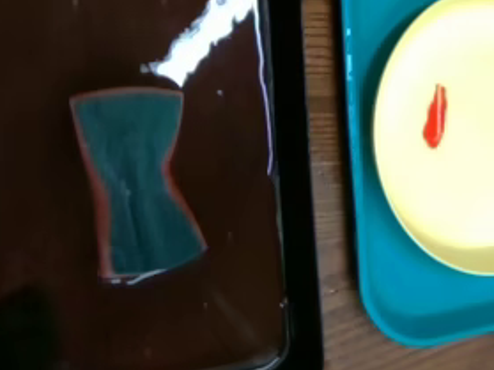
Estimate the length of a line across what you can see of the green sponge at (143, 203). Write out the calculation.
Real size: about 9.3 cm
Edges: (124, 88), (155, 274)
Size in pixels = sqrt((155 - 124)^2 + (274 - 88)^2) = 189 px
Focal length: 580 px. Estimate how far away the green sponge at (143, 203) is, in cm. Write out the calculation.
Distance = focal length * real size / size in pixels = 580 * 9.3 / 189 = 28.5 cm
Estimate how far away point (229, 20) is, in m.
0.325
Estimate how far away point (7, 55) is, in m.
0.282
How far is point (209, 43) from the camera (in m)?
0.321
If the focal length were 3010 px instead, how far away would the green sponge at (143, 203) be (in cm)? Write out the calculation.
Distance = focal length * real size / size in pixels = 3010 * 9.3 / 189 = 148.1 cm
